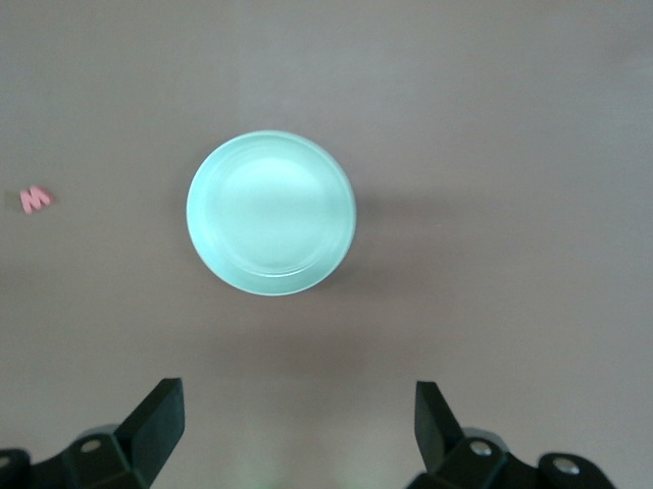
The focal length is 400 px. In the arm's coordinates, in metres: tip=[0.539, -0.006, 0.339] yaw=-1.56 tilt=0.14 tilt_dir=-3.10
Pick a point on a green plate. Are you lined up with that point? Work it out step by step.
Green plate: pixel (269, 212)
Spot straight below the gripper: (316, 225)
Gap right in the picture ≈ -0.057 m
Gap up in the picture ≈ 0.018 m
Picture right, in the arm's axes = (cos(yaw), sin(yaw)) = (cos(-1.56), sin(-1.56)) = (0.011, -1.000)
Picture up, in the arm's axes = (-sin(yaw), cos(yaw)) = (1.000, 0.011)
Move = gap right * picture right + gap up * picture up = -0.057 * (0.011, -1.000) + 0.018 * (1.000, 0.011) = (0.017, 0.057) m
New position = tip + move = (0.539, -0.006) + (0.017, 0.057) = (0.556, 0.051) m
Distance to move = sqrt(0.017^2 + 0.057^2) = 0.059 m
Lined up (within 0.02 m)? 0.059 >= 0.02, so no
